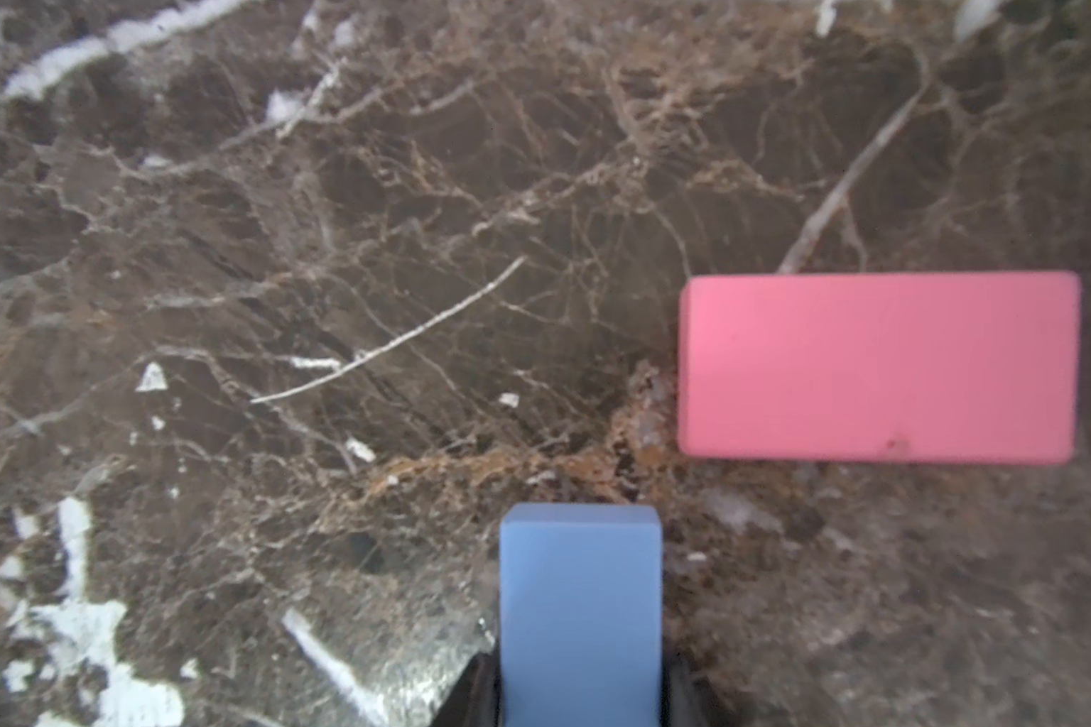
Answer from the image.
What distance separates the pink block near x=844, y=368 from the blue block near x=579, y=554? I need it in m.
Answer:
About 0.053 m.
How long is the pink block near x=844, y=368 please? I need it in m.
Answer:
About 0.062 m.
